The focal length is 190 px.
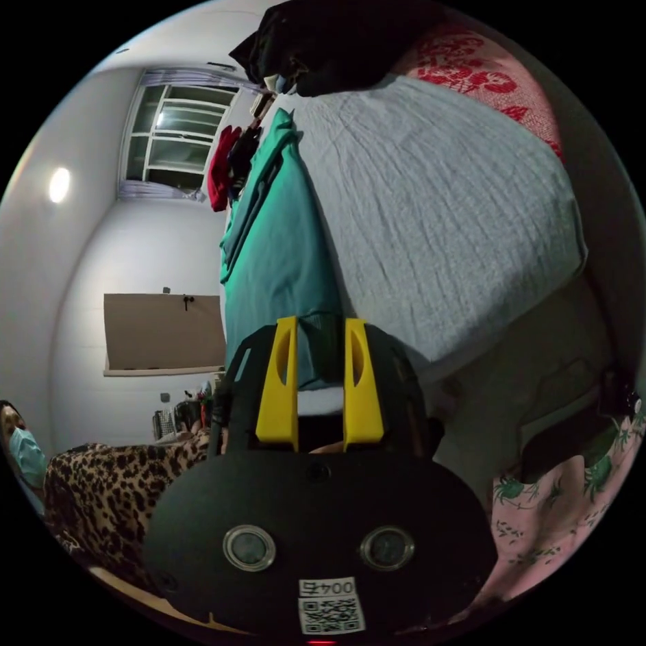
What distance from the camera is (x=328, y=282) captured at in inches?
6.94

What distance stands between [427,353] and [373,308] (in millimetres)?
57

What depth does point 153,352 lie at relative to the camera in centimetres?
165.7

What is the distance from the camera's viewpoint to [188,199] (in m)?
2.900

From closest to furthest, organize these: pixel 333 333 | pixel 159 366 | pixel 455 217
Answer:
pixel 455 217 → pixel 333 333 → pixel 159 366

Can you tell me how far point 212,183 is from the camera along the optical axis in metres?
0.619

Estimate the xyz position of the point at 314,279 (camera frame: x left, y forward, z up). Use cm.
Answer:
(0.8, 17.9, 4.1)

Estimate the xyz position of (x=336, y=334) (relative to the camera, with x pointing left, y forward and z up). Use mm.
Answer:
(-11, 162, -10)

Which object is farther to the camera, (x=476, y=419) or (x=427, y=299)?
(x=476, y=419)

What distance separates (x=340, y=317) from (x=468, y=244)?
118 mm

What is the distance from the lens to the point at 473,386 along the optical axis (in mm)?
615

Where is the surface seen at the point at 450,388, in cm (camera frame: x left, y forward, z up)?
(-55.8, 69.4, -28.3)

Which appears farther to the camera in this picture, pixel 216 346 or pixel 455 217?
pixel 216 346

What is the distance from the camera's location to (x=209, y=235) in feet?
9.722

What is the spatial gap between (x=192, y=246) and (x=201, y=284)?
0.851m

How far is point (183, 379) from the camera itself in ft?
6.052

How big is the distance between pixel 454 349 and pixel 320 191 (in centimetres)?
23.3

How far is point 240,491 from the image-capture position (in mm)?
37

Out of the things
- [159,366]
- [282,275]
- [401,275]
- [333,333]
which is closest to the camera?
[401,275]

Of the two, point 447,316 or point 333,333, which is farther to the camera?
point 333,333

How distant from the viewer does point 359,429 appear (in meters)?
0.061

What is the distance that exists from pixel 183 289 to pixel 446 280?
124.46 inches

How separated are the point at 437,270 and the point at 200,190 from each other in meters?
4.648
